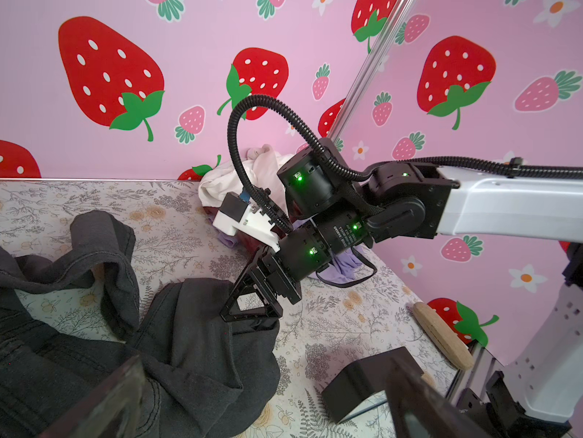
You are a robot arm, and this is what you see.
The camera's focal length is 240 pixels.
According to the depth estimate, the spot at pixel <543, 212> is twenty-four centimetres from the camera.
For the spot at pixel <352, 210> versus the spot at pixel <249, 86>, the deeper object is the spot at pixel <249, 86>.
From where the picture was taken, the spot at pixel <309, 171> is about twenty-four centimetres away.
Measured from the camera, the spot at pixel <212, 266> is forty-eight centimetres away.
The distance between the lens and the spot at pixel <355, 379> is thirty-three centimetres.
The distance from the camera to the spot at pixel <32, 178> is forty-four centimetres.
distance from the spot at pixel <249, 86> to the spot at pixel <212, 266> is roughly forty-three centimetres
